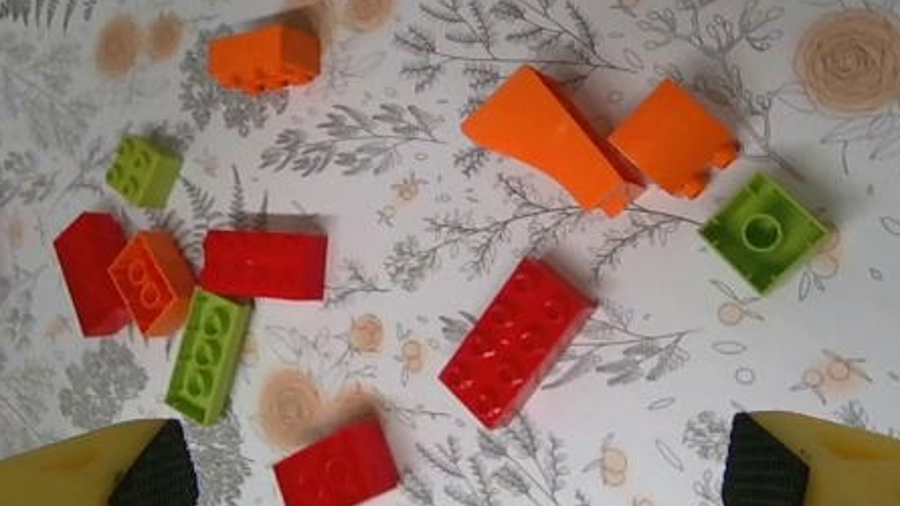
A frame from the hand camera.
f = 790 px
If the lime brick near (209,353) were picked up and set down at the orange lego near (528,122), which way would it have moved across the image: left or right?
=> right
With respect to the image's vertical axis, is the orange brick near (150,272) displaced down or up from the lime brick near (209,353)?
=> up
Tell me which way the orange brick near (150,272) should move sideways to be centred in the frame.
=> right
